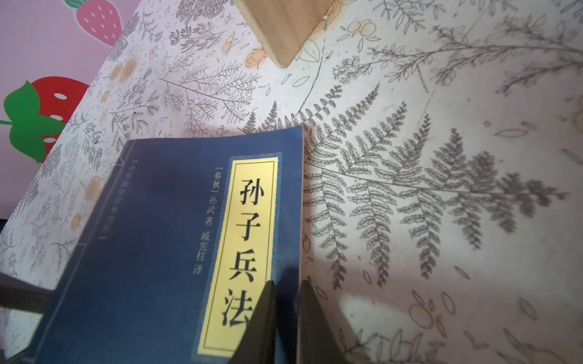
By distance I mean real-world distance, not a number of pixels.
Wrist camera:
Tell me the distance between the spot at [107, 315] and the spot at [238, 234].
=> 7.7 cm.
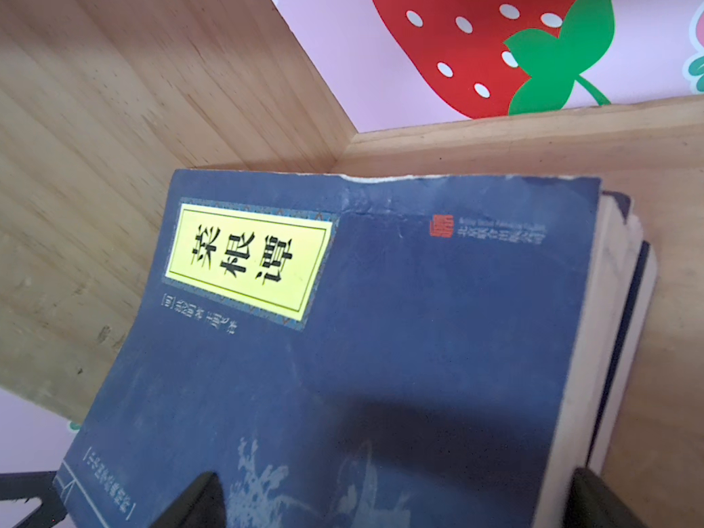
Tell me the distance between the spot at [90, 246] and the spot at [576, 350].
=> 19.4 cm.
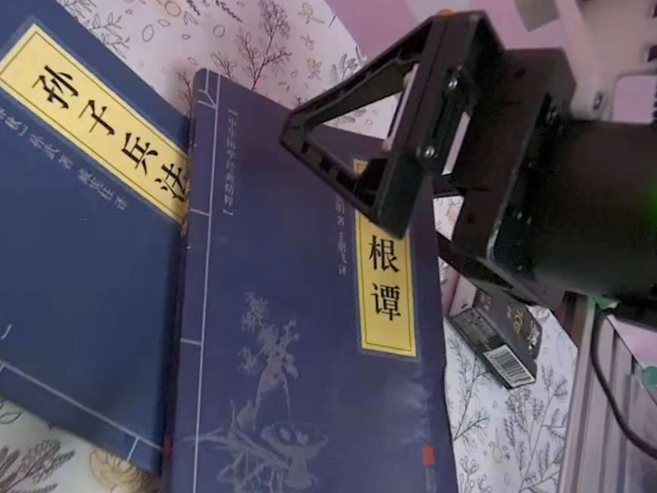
Tell me the distance between the spot at [19, 281] and the spot at [404, 211].
=> 12.7 cm.
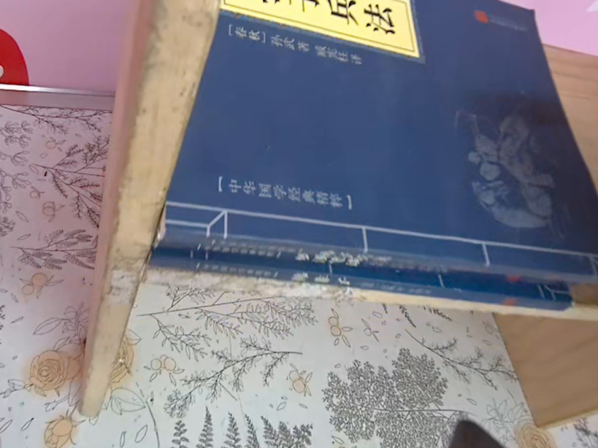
Tell me the distance between the spot at [404, 400] and the spot at [160, 8].
=> 41.1 cm.
